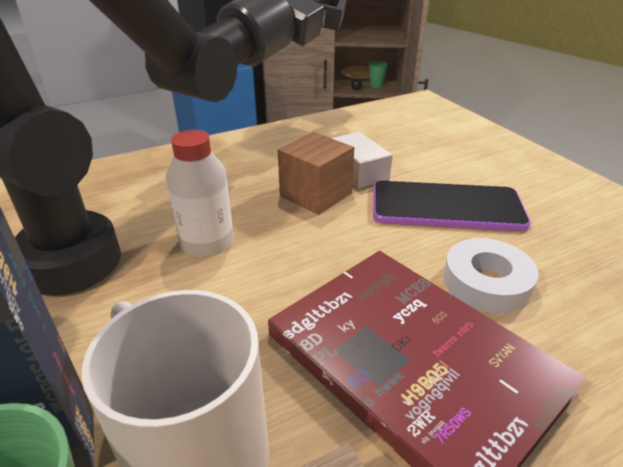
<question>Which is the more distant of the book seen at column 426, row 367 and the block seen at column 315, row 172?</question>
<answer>The block</answer>
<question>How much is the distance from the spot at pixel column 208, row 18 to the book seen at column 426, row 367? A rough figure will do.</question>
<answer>185 centimeters</answer>
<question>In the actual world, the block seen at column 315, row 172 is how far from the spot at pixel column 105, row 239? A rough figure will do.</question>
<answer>19 centimeters</answer>
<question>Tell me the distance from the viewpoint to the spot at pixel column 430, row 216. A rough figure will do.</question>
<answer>46 centimeters</answer>
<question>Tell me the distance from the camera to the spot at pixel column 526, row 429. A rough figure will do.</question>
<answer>28 centimeters</answer>
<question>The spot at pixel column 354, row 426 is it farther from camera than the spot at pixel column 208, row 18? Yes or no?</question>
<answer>No</answer>
